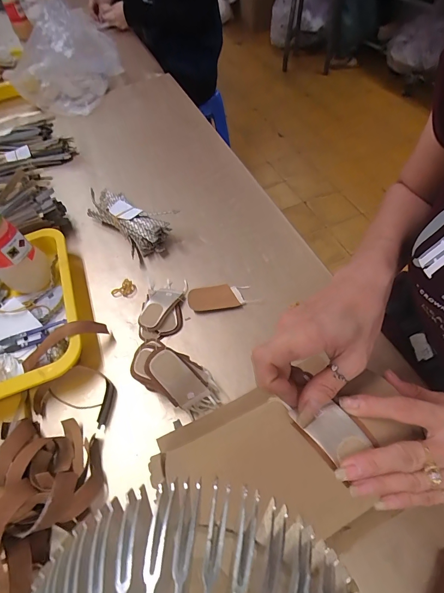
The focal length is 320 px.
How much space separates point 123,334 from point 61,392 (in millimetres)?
99

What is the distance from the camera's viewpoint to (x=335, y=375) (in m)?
0.239

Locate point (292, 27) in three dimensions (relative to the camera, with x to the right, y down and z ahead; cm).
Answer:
(47.6, -181.4, 216.5)

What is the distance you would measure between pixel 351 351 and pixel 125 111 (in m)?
0.819

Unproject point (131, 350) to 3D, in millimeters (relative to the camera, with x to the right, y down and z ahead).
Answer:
(-118, 70, 419)

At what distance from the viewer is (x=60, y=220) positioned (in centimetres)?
54.2

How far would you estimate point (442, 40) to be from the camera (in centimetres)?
182.0

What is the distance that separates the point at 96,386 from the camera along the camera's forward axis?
39.4 centimetres

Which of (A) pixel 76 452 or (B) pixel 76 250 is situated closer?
(A) pixel 76 452

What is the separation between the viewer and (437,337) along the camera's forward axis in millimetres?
354

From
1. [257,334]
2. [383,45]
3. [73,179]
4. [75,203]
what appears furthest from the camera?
[383,45]

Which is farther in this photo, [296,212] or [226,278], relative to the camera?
[296,212]

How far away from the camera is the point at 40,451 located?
32.6 centimetres

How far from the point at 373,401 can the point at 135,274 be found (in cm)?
36.7

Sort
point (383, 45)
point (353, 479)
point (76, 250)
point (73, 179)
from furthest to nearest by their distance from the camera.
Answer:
point (383, 45), point (73, 179), point (76, 250), point (353, 479)

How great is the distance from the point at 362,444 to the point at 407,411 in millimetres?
39

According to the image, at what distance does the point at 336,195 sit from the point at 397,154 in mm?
528

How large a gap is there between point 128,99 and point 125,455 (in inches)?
31.57

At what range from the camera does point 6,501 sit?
28.8 centimetres

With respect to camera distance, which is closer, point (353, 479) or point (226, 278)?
point (353, 479)

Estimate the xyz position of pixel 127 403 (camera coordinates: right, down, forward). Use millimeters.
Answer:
(-112, 127, 382)

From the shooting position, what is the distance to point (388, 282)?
0.262 meters

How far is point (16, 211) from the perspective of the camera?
49.8 centimetres
